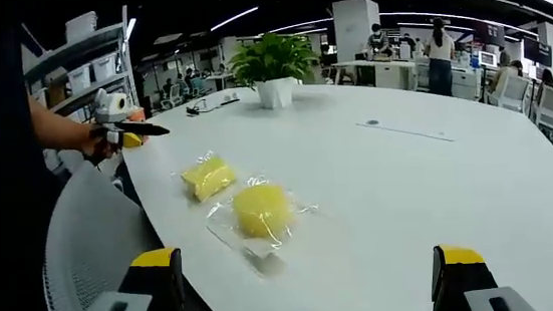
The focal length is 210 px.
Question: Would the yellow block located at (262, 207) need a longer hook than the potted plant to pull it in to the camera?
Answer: no

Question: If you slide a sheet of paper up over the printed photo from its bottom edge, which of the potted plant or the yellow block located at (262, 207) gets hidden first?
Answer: the yellow block

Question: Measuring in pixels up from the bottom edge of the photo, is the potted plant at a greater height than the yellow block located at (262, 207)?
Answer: yes

